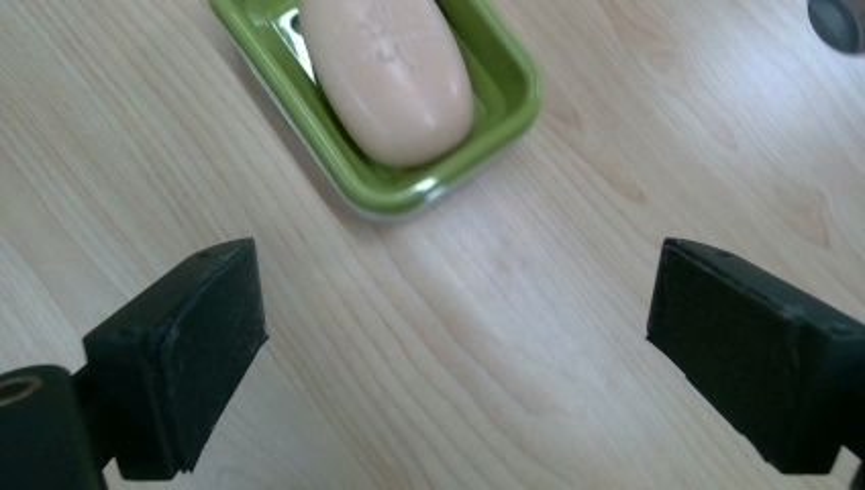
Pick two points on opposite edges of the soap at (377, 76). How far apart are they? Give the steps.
Actual size ~ 5.6 cm
Endpoints: (326, 94), (460, 49)
Apparent size = sqrt((460 - 326)**2 + (94 - 49)**2) = 141 px
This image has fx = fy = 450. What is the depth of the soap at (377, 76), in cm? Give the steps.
Depth = focal length * actual size / apparent size = 450 * 5.6 / 141 = 17.9 cm
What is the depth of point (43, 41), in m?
0.198
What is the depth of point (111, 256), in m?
0.189
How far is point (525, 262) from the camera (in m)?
0.204
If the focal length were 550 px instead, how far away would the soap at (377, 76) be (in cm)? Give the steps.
Depth = focal length * actual size / apparent size = 550 * 5.6 / 141 = 21.8 cm
